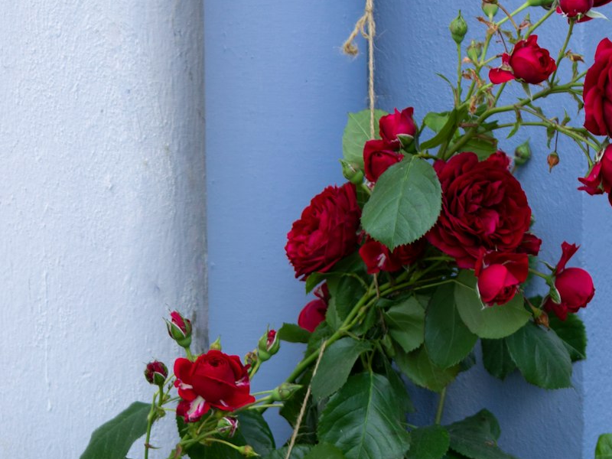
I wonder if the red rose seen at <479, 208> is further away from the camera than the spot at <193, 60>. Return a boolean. false
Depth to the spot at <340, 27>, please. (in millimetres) 1408mm from the camera.
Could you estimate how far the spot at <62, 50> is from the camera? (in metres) Somewhere near 1.361m.
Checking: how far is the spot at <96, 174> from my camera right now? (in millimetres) The camera is 1388mm from the spot at <96, 174>.
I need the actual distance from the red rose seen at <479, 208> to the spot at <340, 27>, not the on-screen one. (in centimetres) Around 33.8cm, point to point.
